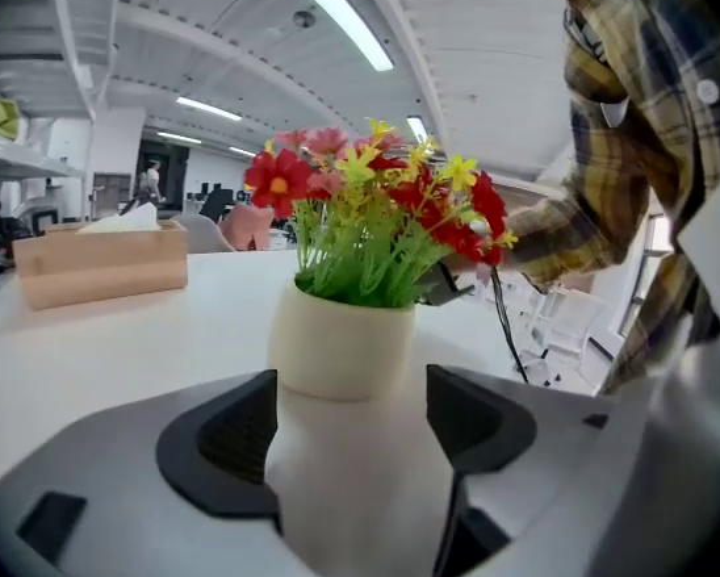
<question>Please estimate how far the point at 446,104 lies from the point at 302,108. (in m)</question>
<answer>2.56 meters.</answer>
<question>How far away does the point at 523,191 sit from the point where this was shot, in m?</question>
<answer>3.39 meters.</answer>
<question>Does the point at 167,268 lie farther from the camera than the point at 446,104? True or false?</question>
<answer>False.</answer>
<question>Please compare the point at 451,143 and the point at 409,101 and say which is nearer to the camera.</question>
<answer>The point at 409,101.</answer>
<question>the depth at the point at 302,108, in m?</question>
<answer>2.80 meters.</answer>
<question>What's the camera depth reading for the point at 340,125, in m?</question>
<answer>3.18 meters.</answer>
